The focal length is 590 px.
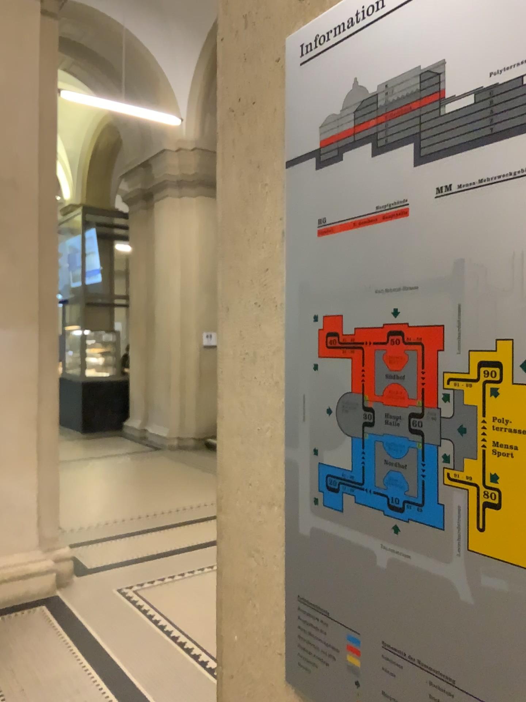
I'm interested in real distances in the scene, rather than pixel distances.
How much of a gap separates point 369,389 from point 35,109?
13.1 feet

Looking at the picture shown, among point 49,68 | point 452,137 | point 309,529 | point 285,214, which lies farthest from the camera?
point 49,68

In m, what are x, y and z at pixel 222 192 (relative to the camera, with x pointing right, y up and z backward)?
(-0.07, 0.25, -0.99)

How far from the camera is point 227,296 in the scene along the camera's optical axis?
3.19 ft

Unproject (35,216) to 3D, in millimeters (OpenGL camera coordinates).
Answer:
(-1492, 834, -3885)

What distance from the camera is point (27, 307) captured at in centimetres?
385

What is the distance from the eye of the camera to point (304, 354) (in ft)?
2.61

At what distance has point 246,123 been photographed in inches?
36.2

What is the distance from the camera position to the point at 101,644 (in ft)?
10.5

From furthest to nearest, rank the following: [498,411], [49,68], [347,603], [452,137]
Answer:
1. [49,68]
2. [347,603]
3. [452,137]
4. [498,411]

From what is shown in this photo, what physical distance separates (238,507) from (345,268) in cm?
44

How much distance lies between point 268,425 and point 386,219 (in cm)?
36

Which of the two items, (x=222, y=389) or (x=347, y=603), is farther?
(x=222, y=389)

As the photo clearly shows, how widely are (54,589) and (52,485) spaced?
67cm

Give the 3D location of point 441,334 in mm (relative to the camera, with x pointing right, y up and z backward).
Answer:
(185, 9, -609)

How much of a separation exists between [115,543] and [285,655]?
13.7 ft

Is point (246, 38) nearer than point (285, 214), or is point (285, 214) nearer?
point (285, 214)

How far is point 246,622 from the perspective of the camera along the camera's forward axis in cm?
93

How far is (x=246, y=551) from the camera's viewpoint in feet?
3.04

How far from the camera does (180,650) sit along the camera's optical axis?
3.16 m

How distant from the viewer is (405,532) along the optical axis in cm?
65

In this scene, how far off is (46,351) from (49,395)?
11.8 inches

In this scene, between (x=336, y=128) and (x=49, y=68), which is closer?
(x=336, y=128)
